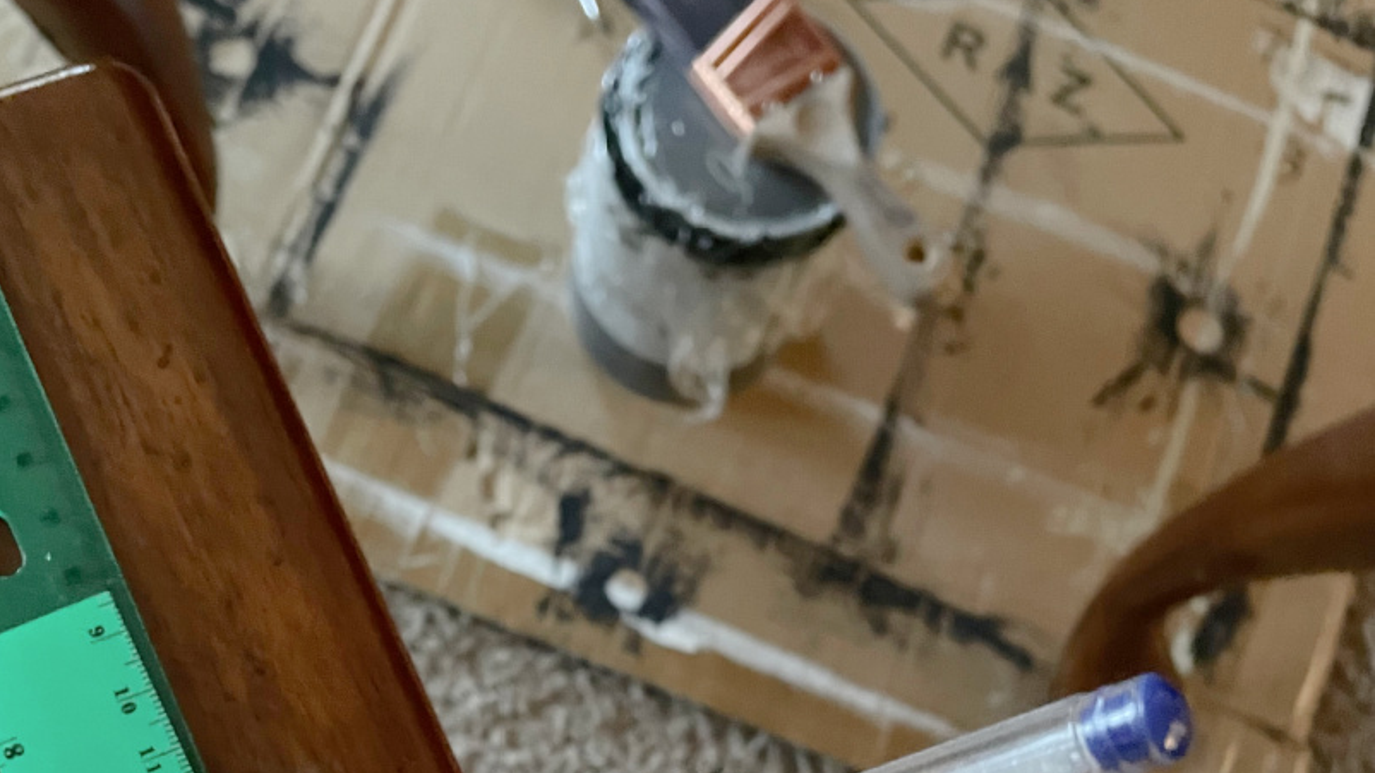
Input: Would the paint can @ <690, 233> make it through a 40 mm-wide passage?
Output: Nope
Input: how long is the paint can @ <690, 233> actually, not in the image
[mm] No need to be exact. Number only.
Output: 123
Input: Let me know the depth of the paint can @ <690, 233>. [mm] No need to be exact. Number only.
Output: 598
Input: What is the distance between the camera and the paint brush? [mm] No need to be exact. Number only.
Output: 586
